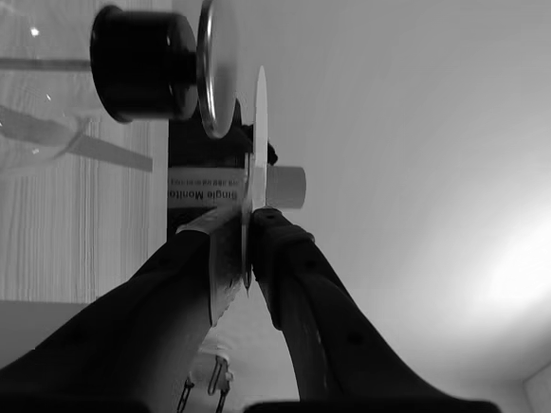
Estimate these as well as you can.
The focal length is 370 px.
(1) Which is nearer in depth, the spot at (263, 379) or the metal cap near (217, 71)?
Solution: The metal cap near (217, 71)
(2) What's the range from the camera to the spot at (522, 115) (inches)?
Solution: 37.7in
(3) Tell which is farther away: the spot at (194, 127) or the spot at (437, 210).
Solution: The spot at (437, 210)
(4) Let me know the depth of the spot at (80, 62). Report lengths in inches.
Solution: 5.1in
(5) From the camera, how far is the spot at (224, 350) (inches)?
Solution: 84.5in
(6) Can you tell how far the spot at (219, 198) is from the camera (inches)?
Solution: 24.5in
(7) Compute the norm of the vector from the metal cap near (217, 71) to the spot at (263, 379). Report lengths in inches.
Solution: 103.3in
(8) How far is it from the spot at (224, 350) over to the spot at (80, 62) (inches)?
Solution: 87.2in
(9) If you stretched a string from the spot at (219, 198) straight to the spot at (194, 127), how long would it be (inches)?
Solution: 4.8in
